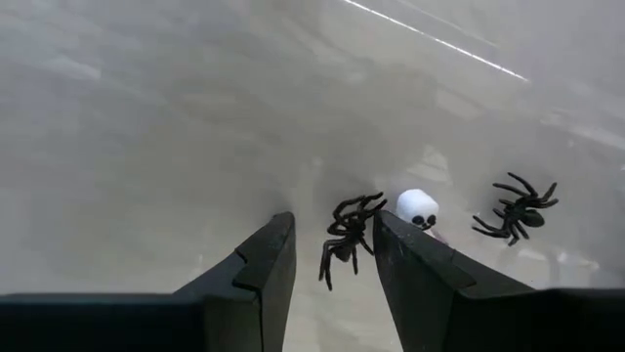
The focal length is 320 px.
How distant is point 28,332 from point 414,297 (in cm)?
7.1

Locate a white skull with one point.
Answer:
[418, 207]

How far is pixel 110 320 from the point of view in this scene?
0.034m

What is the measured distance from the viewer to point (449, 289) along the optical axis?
0.062 meters

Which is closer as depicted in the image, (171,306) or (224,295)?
(171,306)

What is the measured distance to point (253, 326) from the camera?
0.053m

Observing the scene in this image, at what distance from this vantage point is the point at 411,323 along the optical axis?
0.259 ft

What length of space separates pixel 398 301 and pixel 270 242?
3.8 centimetres

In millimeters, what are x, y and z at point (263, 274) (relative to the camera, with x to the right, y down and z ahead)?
(-10, 20, 64)

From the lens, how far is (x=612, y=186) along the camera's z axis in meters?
0.111

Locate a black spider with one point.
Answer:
(348, 240)

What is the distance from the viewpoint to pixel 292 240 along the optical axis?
0.302ft

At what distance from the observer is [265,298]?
0.199 feet

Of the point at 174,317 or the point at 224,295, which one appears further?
the point at 224,295

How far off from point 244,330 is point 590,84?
0.114 meters

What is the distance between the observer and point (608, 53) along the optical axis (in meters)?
0.089

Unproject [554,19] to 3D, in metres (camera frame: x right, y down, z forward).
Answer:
(0.065, -0.041, 0.084)

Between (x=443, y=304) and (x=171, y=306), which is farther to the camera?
(x=443, y=304)
